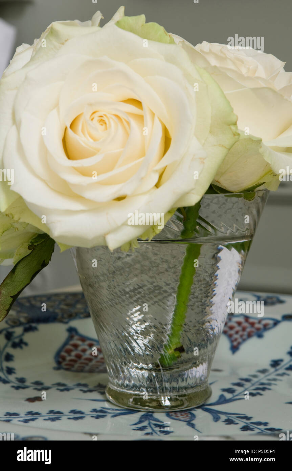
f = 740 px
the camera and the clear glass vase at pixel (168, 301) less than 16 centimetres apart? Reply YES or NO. NO
